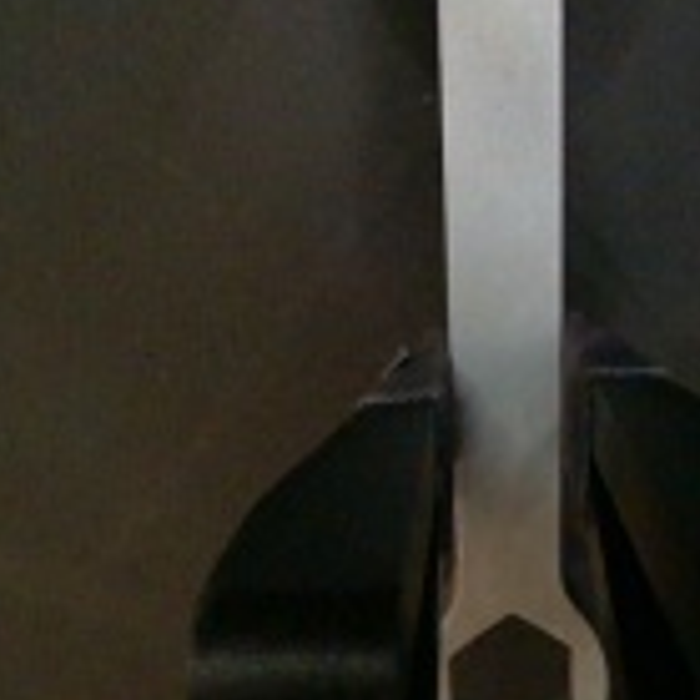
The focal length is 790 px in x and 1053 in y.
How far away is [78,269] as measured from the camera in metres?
0.143

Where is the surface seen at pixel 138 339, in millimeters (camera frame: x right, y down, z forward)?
(-36, -2, 144)

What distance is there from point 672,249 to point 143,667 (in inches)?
4.42

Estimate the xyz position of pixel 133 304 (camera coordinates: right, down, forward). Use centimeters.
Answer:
(-3.7, -0.6, 14.3)

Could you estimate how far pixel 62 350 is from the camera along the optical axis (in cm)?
14.6

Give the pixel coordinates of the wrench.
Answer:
(491, 133)

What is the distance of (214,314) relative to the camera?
0.464 feet

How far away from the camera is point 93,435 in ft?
0.488

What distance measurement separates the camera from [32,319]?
14.5 cm

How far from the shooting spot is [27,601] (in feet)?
0.514

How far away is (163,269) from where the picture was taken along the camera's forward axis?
14.1 cm

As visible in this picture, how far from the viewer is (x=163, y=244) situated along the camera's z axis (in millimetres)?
140
